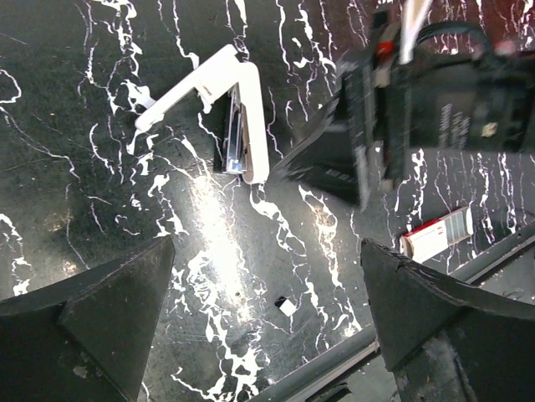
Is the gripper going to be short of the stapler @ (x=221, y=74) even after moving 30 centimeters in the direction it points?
no
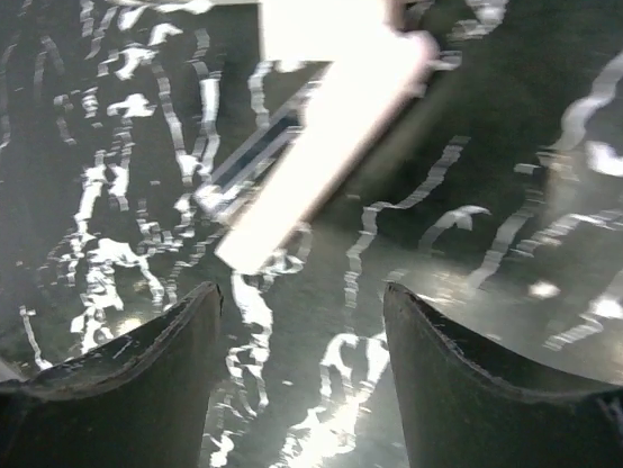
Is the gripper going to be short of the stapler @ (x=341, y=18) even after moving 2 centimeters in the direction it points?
yes
